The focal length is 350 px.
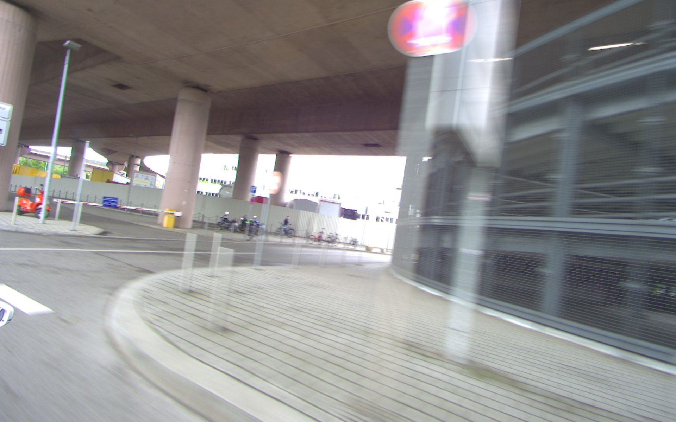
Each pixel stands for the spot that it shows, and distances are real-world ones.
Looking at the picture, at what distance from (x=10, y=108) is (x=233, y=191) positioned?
2196 centimetres

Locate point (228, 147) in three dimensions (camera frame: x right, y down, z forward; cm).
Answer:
(-1340, -848, 4204)

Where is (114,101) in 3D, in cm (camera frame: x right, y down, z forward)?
(-1929, -981, 2980)

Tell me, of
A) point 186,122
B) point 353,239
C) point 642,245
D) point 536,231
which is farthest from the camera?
point 353,239

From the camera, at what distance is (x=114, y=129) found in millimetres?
50903

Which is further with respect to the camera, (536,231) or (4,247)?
(4,247)

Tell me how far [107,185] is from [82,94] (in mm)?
14227

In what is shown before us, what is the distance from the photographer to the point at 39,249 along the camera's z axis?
27.8 ft

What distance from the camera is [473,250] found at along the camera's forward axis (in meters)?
4.08

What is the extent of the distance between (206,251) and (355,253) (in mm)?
16775

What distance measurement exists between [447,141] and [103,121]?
61879 millimetres

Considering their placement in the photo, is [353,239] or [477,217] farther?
[353,239]

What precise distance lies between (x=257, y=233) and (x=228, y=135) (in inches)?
676

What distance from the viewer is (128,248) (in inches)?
448

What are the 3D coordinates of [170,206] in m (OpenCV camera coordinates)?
(-10.52, -0.80, 21.68)

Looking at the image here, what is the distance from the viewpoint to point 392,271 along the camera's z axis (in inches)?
571

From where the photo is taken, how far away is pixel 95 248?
10.1 m

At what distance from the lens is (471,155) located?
11.4ft

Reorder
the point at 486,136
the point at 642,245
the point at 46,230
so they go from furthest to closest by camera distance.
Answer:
the point at 46,230 > the point at 642,245 > the point at 486,136

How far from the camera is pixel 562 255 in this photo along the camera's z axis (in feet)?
22.4

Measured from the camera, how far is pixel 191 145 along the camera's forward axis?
22.0m

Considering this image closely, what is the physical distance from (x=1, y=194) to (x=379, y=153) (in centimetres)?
2522

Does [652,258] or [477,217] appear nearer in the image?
[477,217]
